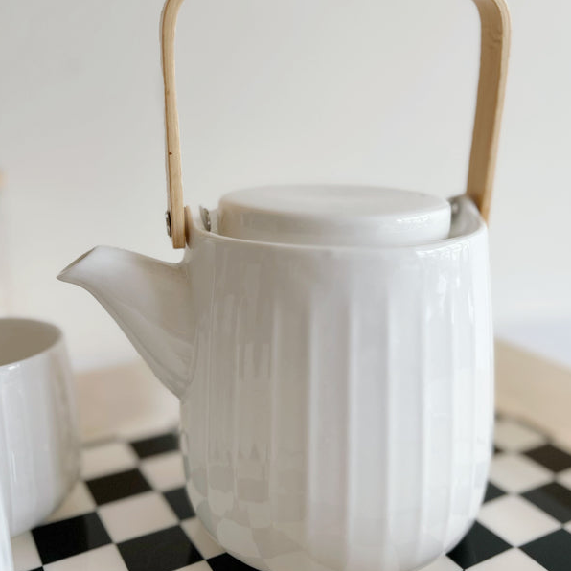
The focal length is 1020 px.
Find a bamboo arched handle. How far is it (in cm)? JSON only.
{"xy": [485, 83], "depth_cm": 41.3}
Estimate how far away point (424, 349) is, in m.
0.355
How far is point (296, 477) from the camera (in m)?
0.356
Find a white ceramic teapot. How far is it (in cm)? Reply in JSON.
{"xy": [323, 346], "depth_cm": 34.9}
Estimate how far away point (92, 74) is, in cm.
48.2
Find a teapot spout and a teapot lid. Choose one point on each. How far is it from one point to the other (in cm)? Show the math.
Teapot spout: pixel (142, 307), depth ≈ 38.2 cm
Teapot lid: pixel (331, 216), depth ≈ 35.6 cm
Difference across the image ≈ 7.8 cm
Depth difference = 38.2 - 35.6 = 2.6 cm
Distance = √(difference across the image² + depth difference²) = √(7.8² + 2.6²) = 8.2 cm
